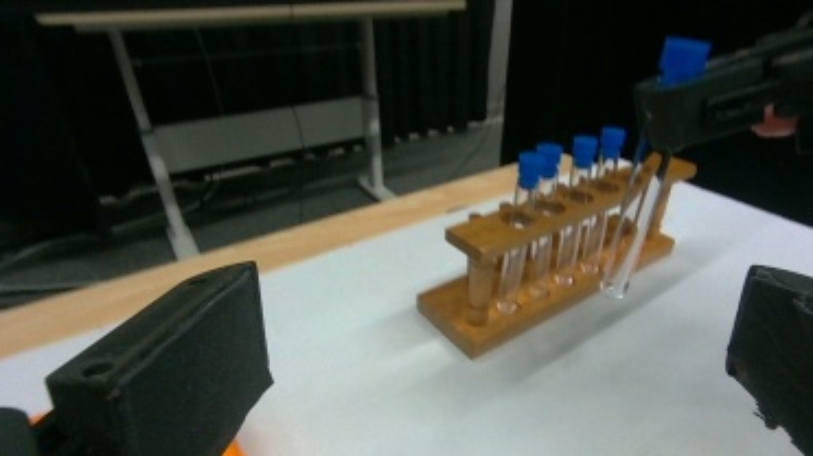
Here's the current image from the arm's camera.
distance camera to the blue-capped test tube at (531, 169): 29.1 centimeters
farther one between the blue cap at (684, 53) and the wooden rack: The wooden rack
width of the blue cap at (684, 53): 1.5 centimeters
